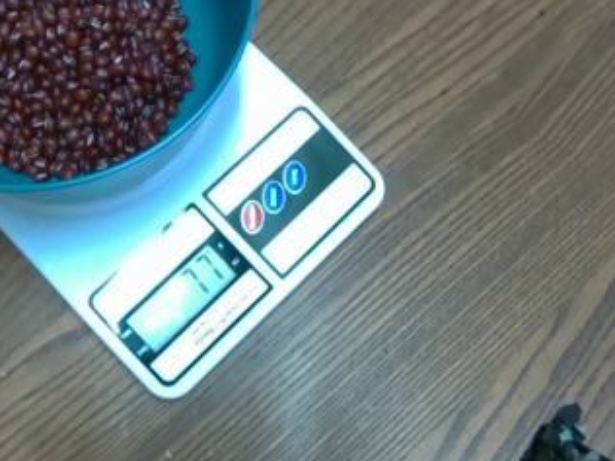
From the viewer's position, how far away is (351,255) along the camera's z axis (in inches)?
12.76

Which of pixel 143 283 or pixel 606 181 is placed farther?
pixel 606 181

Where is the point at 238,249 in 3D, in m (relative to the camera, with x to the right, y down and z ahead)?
(-0.033, 0.009, 0.299)

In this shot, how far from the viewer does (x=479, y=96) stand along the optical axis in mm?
355

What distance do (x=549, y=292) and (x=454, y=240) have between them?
5.4 cm

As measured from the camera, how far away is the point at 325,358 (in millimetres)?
310

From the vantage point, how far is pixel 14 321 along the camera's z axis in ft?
0.959

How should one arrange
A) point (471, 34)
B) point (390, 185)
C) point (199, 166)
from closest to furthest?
point (199, 166) → point (390, 185) → point (471, 34)

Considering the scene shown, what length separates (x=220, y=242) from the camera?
297 mm

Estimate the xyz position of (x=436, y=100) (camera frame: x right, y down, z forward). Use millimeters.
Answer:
(68, -70, 351)

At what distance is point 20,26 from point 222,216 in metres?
0.125

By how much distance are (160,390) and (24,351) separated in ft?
0.234

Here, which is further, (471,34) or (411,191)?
(471,34)

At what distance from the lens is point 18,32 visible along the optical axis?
27.0 cm

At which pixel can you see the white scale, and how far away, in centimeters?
(232, 259), 29.7 centimeters

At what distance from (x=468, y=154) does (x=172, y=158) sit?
15.8 centimetres

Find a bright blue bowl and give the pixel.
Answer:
(30, 30)

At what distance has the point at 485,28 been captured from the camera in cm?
36.6

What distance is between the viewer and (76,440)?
284 millimetres
